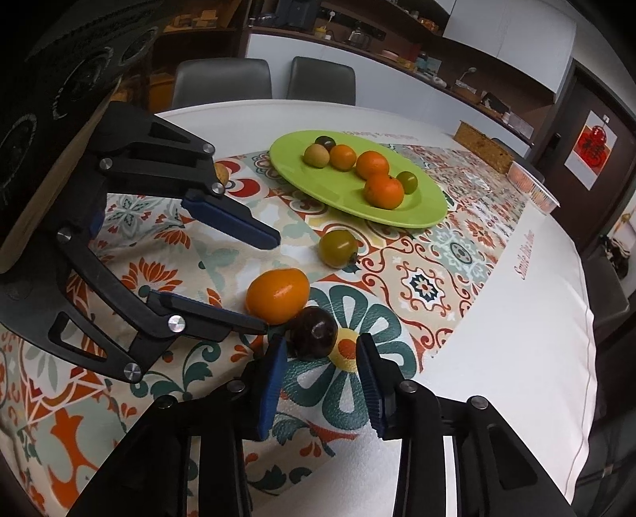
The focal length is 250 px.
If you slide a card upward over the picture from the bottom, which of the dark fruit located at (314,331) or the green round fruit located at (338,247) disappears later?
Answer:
The green round fruit
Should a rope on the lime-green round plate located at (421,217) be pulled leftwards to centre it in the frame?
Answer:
Yes
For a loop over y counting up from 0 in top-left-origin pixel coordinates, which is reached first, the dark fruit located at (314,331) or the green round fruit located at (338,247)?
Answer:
The green round fruit
